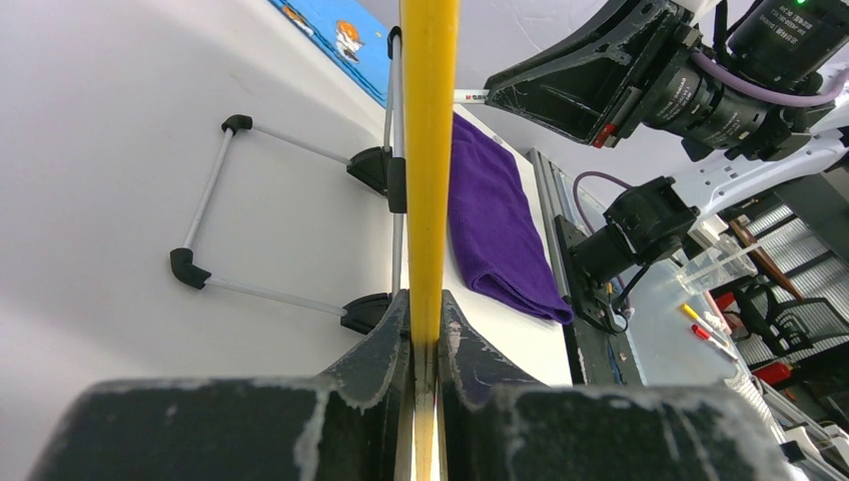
- fingertip-to-purple cloth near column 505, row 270 lateral offset: Right: 75 mm
- viewer distance to the purple cloth: 422 mm
